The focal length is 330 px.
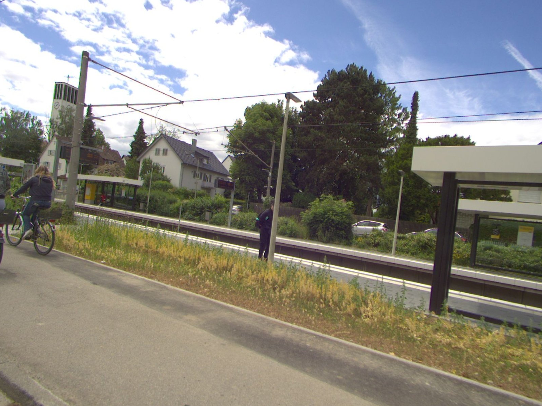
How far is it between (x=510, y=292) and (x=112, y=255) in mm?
14066

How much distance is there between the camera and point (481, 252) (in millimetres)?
16255

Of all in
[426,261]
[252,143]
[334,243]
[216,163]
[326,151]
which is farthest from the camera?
[216,163]

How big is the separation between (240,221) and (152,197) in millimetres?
10218

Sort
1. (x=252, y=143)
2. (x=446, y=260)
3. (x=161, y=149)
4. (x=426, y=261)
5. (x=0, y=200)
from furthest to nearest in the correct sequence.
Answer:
(x=161, y=149) → (x=252, y=143) → (x=426, y=261) → (x=446, y=260) → (x=0, y=200)

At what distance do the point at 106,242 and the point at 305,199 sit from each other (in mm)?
25578

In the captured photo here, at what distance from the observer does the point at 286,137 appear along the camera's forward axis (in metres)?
8.05

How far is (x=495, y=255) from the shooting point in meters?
15.6

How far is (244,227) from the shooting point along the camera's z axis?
929 inches

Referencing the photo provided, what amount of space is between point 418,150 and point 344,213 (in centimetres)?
1454

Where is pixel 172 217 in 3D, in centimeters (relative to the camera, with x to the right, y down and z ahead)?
(-824, 112, 2772)

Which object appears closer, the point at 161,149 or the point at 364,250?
the point at 364,250

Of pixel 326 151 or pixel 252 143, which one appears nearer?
pixel 326 151

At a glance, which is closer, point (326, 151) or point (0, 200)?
point (0, 200)

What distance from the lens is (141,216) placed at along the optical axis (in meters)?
25.3

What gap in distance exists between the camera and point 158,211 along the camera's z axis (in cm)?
2870

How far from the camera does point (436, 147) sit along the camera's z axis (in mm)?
5784

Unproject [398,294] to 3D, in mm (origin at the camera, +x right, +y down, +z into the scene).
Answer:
(2627, 1822, 6990)

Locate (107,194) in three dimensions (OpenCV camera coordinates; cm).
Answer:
(-1580, -79, 3177)

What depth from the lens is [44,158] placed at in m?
76.9

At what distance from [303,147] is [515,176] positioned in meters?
30.9

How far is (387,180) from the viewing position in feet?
88.4

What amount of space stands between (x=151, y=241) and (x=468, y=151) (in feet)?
23.1
